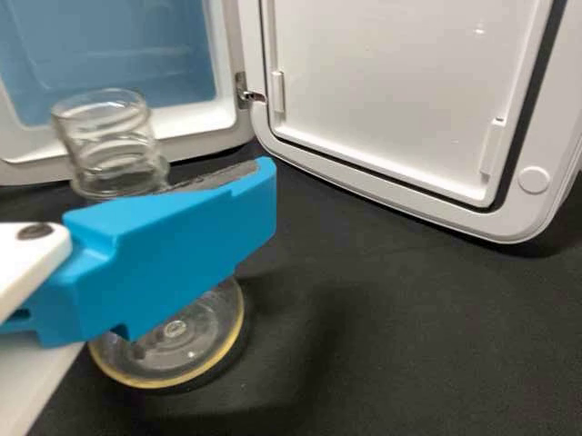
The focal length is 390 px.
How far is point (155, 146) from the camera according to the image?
0.162 metres

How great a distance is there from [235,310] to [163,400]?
57mm

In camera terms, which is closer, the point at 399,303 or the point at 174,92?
the point at 399,303

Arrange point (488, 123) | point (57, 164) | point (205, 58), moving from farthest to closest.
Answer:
point (205, 58) → point (57, 164) → point (488, 123)

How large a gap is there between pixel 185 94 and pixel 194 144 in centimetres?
10.4

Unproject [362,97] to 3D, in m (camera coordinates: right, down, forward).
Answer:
(0.054, -0.088, 0.288)

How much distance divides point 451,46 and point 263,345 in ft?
0.656

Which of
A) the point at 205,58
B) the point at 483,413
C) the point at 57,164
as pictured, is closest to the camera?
the point at 483,413

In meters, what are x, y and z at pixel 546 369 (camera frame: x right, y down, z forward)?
(0.127, 0.074, 0.196)

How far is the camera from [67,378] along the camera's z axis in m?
0.207

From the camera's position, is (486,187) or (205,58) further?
(205,58)

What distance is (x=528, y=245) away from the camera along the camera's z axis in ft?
0.878

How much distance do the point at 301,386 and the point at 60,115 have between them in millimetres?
160

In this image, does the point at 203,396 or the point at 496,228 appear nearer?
the point at 203,396

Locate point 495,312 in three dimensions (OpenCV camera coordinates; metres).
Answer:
(0.117, 0.053, 0.225)

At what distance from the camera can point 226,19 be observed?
0.345 meters

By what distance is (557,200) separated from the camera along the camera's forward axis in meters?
0.223

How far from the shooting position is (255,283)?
0.833 feet

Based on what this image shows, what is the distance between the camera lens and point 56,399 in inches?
7.80

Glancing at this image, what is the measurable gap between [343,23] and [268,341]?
0.216 metres

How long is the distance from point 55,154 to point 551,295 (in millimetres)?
400

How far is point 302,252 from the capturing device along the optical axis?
27.5 centimetres

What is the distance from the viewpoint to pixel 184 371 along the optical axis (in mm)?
201
